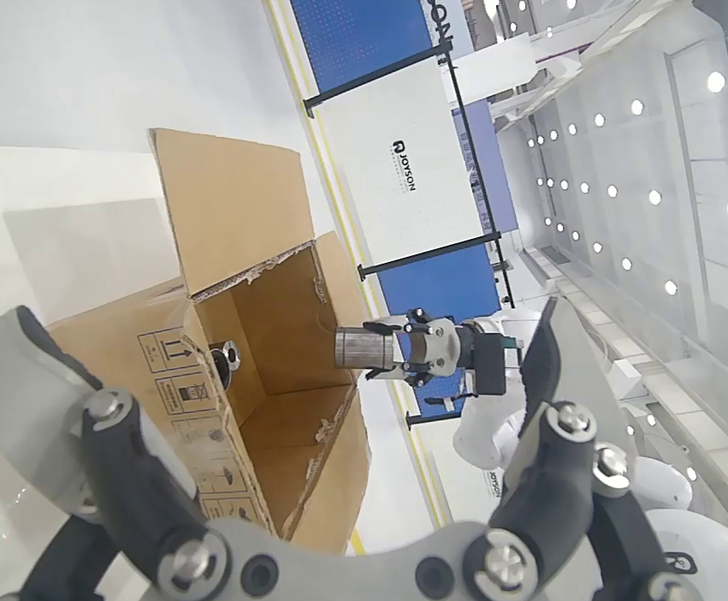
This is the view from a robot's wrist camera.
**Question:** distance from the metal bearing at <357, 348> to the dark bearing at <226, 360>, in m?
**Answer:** They're about 0.155 meters apart.

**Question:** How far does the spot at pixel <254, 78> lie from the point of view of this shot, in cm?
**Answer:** 240.2 centimeters from the camera.

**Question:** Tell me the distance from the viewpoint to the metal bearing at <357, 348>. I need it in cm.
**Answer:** Approximately 50.6 centimeters.

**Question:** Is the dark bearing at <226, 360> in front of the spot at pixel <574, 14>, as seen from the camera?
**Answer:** yes

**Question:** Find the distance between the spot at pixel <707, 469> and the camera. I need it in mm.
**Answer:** It's 5030 millimeters away.

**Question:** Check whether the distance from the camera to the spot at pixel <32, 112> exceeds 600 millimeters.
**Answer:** yes

